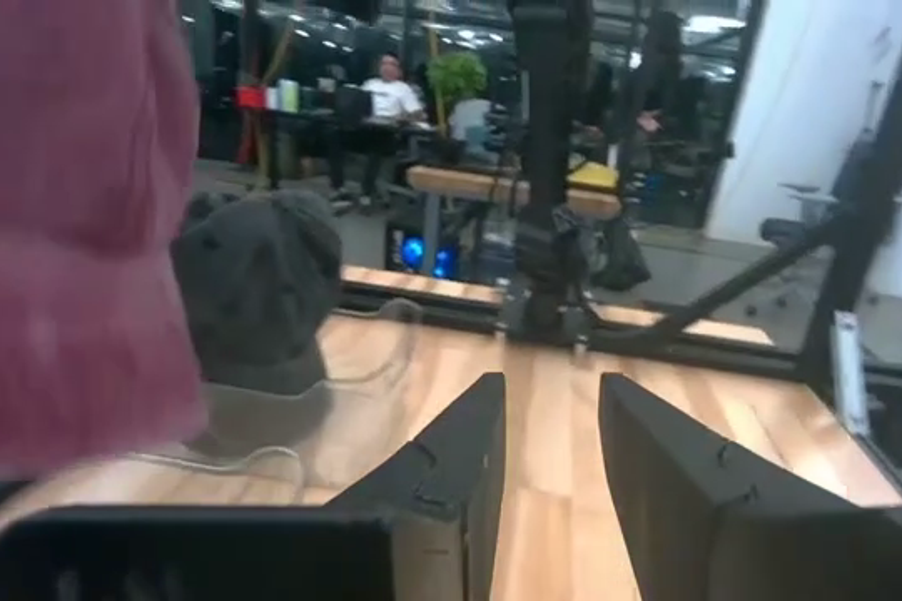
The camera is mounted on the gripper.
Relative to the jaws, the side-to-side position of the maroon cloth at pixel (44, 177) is 0.173 meters to the left.
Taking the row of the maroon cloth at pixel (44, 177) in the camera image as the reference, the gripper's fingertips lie below it.
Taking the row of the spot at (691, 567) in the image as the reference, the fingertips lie above it.
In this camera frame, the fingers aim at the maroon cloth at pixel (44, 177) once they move up.
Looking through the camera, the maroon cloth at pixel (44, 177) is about 0.188 meters away.
